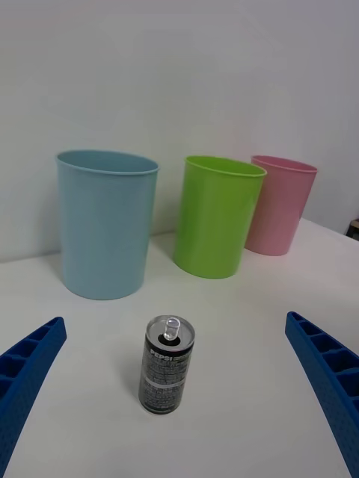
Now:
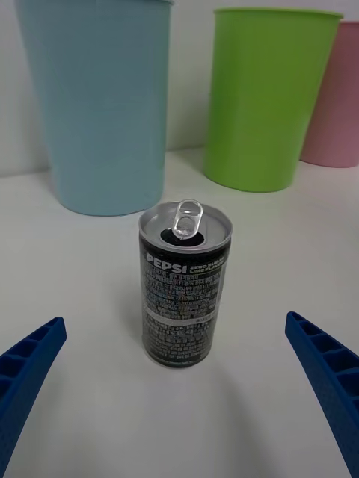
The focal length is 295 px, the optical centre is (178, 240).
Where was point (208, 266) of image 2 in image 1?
[182, 356]
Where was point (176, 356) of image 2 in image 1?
[161, 406]
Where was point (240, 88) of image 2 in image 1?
[201, 211]
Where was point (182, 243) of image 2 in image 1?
[169, 343]
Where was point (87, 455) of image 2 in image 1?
[113, 466]
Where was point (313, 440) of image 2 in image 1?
[236, 453]
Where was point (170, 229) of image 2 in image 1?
[162, 334]
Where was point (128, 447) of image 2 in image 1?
[136, 461]
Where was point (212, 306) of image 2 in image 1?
[183, 376]
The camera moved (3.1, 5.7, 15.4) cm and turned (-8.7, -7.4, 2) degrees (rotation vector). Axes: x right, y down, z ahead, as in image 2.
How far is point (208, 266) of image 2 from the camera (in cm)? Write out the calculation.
Match in image 1: (182, 356)
Lens distortion: small
Corrected for the turn = (182, 356) rotated by (8.7, 7.4, -2) degrees = (223, 307)
Disparity in y = 307 - 266 = 41 px
Pixels from centre = 307 - 240 = 67 px
Depth = (focal length · move down - pixels from centre · move ahead) / disparity = (295 · 5.7 - 67 · 15.4) / 41 = (1681.5 - 1031.8) / 41 = 649.7 / 41 = 15.8 cm
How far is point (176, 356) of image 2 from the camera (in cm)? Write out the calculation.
Match in image 1: (161, 406)
Lens distortion: small
Corrected for the turn = (161, 406) rotated by (8.7, 7.4, -2) degrees = (204, 351)
Disparity in x = 204 - 176 = 28 px
Pixels from centre = 204 - 178 = 26 px
Depth = (focal length · move right - pixels from centre · move ahead) / disparity = (295 · 3.1 - 26 · 15.4) / 28 = (914.5 - 400.4) / 28 = 514.1 / 28 = 18.4 cm
